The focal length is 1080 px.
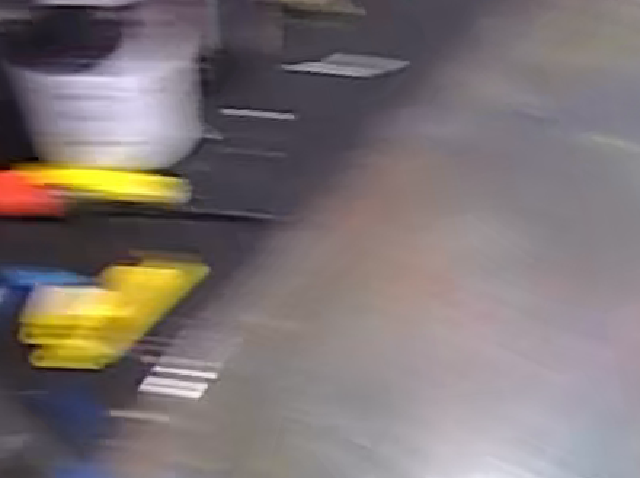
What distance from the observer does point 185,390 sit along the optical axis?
81.5cm

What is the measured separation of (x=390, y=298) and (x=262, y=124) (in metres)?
0.226

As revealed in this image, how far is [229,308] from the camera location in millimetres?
873

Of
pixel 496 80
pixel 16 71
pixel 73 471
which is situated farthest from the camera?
pixel 496 80

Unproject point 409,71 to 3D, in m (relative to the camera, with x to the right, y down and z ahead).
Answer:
(0.086, -0.161, 1.056)

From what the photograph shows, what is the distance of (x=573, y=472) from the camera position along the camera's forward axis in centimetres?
79.3

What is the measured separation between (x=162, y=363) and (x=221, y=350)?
1.85 inches

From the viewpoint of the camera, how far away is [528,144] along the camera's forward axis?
0.981 m

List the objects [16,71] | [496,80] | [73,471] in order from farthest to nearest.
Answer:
[496,80] → [16,71] → [73,471]

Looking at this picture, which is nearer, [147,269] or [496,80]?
[147,269]

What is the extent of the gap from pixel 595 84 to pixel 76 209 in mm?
502

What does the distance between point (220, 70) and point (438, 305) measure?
1.028 ft

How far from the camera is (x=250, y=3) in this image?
104.2 cm

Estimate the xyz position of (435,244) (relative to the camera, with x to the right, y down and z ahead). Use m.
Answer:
(0.097, 0.005, 0.907)

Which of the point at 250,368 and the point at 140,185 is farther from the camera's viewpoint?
the point at 140,185

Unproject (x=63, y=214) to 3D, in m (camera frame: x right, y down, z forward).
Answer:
(-0.214, -0.020, 0.907)

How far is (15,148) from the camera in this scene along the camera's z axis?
985mm

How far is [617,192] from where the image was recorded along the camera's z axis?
0.955 m

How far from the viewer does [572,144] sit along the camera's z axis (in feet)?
3.247

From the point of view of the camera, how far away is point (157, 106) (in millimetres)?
924

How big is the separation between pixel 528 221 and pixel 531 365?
14.1 centimetres

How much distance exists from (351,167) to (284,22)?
194mm
